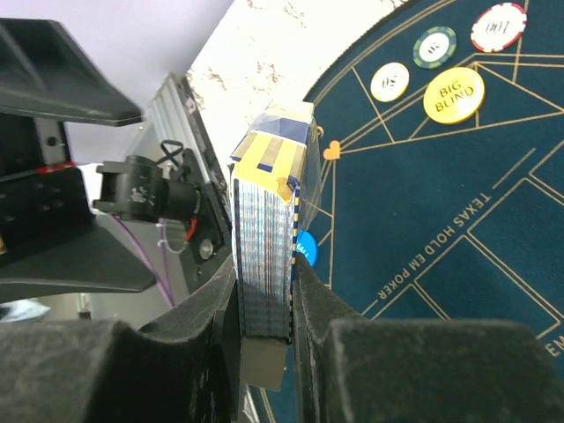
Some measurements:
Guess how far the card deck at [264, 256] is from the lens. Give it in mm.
About 105 millimeters
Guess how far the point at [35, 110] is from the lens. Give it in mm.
About 129 millimeters
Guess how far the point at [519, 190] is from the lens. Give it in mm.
About 267 millimeters
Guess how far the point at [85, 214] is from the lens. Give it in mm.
About 224 millimeters
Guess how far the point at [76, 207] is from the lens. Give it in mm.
About 217 millimeters
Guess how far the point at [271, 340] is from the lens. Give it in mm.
About 123 millimeters
